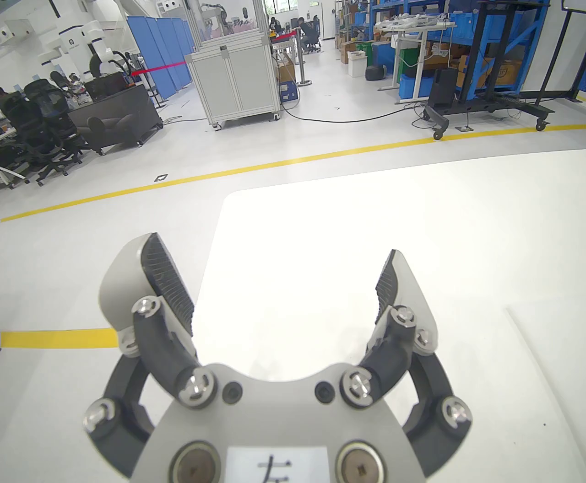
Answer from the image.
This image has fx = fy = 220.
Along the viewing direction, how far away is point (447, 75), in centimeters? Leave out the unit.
173.6
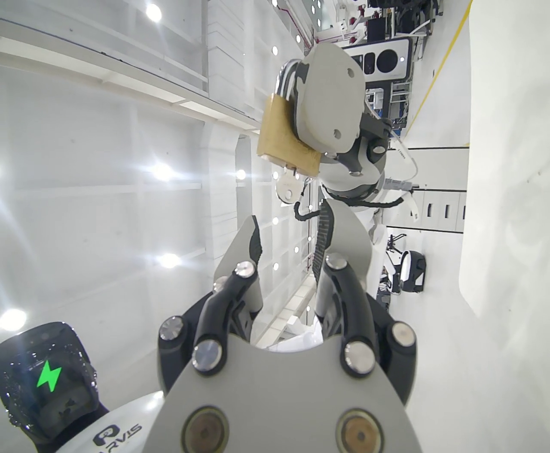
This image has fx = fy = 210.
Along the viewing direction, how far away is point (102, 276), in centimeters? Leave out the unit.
278.3
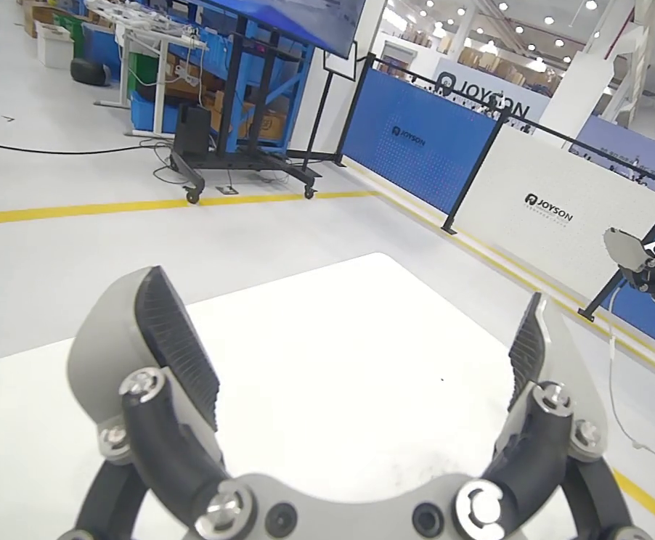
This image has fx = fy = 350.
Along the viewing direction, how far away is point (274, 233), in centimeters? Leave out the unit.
221.1
